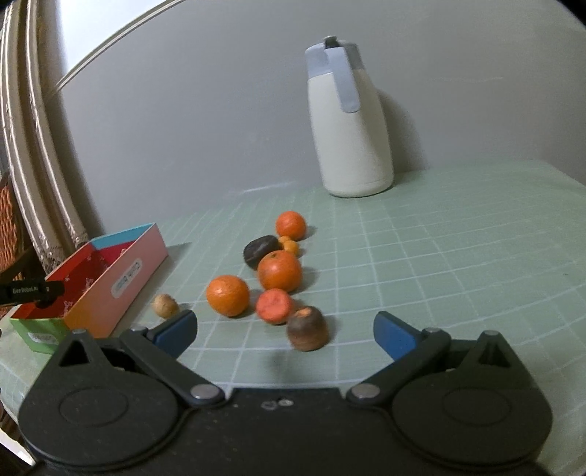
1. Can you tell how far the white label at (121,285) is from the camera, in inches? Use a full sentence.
From the viewpoint of this photo, the white label at (121,285) is 11.7 in away.
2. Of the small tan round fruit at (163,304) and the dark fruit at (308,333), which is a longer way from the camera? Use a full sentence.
Ranking the small tan round fruit at (163,304) and the dark fruit at (308,333) by depth, the farther comes out as the small tan round fruit.
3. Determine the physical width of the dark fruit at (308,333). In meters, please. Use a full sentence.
Measured across, the dark fruit at (308,333) comes to 0.029 m.
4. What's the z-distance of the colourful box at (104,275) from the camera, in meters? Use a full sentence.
In this image, the depth of the colourful box at (104,275) is roughly 0.269 m.
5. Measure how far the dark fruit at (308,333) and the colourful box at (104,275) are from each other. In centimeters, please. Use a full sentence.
From the dark fruit at (308,333) to the colourful box at (104,275) it is 24.5 cm.
